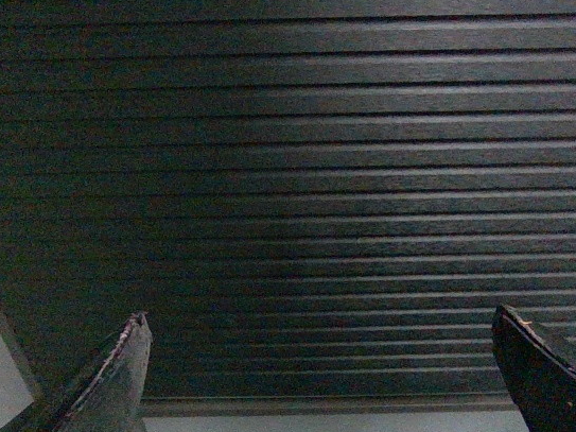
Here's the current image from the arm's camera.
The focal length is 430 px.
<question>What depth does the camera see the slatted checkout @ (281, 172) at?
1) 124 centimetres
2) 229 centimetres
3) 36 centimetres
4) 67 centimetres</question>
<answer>3</answer>
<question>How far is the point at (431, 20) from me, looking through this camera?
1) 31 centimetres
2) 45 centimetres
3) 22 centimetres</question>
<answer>1</answer>
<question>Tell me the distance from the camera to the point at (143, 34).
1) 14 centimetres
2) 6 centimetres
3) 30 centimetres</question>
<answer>3</answer>
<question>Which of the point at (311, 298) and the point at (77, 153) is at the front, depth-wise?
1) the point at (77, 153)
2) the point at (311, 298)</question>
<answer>1</answer>
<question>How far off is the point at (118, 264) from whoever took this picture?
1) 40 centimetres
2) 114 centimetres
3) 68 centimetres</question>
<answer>1</answer>
